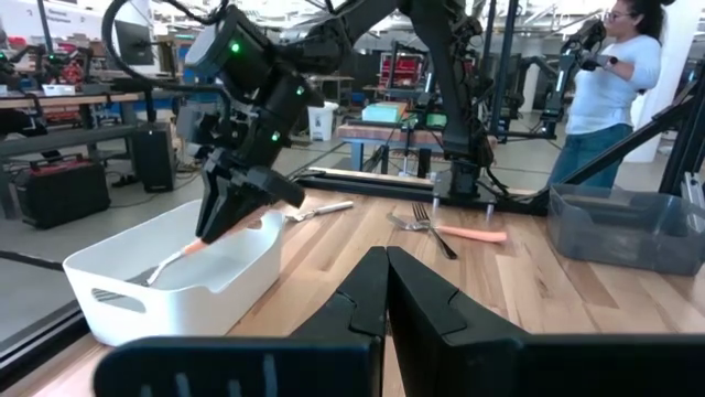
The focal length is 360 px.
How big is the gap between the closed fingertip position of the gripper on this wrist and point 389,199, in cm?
66.2

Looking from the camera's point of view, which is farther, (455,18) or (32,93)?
(32,93)

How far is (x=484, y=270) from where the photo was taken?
494 millimetres

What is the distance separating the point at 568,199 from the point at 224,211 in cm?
59.6

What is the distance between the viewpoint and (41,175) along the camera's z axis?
8.048 feet

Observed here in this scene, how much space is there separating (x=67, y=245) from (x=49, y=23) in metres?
2.577

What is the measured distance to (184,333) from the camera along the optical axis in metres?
0.293

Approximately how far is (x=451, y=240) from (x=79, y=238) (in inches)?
106.65

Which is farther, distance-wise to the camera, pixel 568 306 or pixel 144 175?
pixel 144 175

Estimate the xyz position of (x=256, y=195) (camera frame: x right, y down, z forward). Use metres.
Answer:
(-0.107, -0.007, 0.386)

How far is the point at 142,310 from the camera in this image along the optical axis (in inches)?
11.44

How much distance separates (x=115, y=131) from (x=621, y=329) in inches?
152.78

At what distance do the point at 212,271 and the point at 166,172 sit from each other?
133.17 inches

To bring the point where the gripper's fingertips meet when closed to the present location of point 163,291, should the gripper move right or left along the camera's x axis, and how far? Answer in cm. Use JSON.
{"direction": "left", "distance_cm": 15.7}

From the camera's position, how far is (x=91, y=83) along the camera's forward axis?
10.661 feet

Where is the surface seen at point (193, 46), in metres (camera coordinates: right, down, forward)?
(-0.165, -0.158, 0.362)

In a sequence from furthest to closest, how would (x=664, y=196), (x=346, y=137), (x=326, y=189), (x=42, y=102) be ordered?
1. (x=42, y=102)
2. (x=346, y=137)
3. (x=326, y=189)
4. (x=664, y=196)

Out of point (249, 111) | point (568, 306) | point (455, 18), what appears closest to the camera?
point (249, 111)

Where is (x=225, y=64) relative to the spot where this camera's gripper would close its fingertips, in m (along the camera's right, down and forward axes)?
(-0.137, -0.154, 0.238)

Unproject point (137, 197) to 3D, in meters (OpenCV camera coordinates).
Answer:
(-1.937, -0.037, 3.156)

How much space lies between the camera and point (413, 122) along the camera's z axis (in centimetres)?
180.5

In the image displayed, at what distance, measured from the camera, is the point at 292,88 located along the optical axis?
15.32 inches

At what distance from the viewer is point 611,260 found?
0.514 metres

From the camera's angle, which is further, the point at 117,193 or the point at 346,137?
the point at 117,193

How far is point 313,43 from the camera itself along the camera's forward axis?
0.393 metres

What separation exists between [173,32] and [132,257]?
474.0 cm

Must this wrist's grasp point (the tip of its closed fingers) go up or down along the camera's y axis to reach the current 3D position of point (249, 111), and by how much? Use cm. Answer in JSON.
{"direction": "up", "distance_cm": 11.3}
